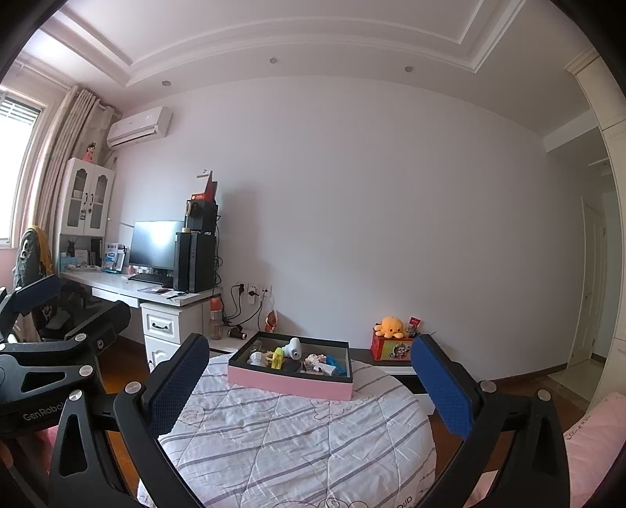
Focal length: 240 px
(1) As seen in the photo, which lies farther from the camera: the striped quilt at x=297, y=438 or point x=289, y=401?
a. point x=289, y=401
b. the striped quilt at x=297, y=438
Solution: a
(2) Farther one, point x=292, y=247 or point x=385, y=398?
a. point x=385, y=398
b. point x=292, y=247
Solution: b
(3) Find the distance between point x=379, y=309 and the camera.
a. 0.4 meters
b. 1.6 meters
c. 0.8 meters
Solution: b
(4) the camera and point x=293, y=253 less than 0.9 meters apart?
a. No
b. Yes
Solution: a
(5) From the camera, how far is point x=275, y=252?
a. 0.4 meters
b. 0.8 meters
c. 1.6 meters
Solution: c
(6) If you stretched a string from point x=292, y=247 straight to the striped quilt at x=297, y=438, how long would it be?
a. 0.5 meters
b. 2.2 meters
c. 0.8 meters
d. 1.3 meters
Solution: d
(7) How far off is point x=247, y=166 from whoever took this picture?
a. 1.6 meters
b. 0.9 meters
Solution: a
(8) How long would a straight line from point x=385, y=398 to point x=247, y=166 be?
a. 1.0 meters
b. 0.6 meters
c. 1.7 meters
d. 0.3 meters
Solution: c
